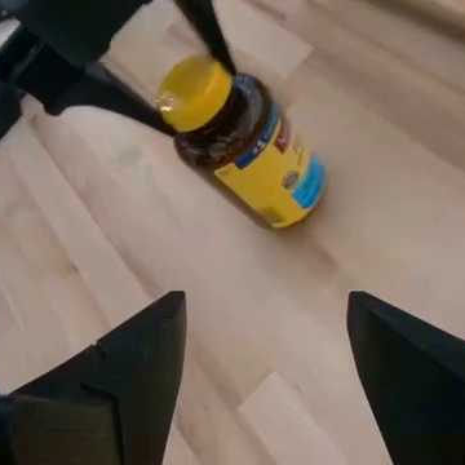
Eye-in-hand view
Should the robot shift its gripper right or left to make more space between the gripper and the yellow cap seen at (196,84)? Answer: Right
Express, in the camera's frame, the shift needed to bring the amber-yellow bottle seen at (237,140) to the location of the yellow cap seen at (196,84): left/right, up/down, forward/back. Answer: Left by 0.9 inches, up by 1.1 inches, back by 0.6 inches
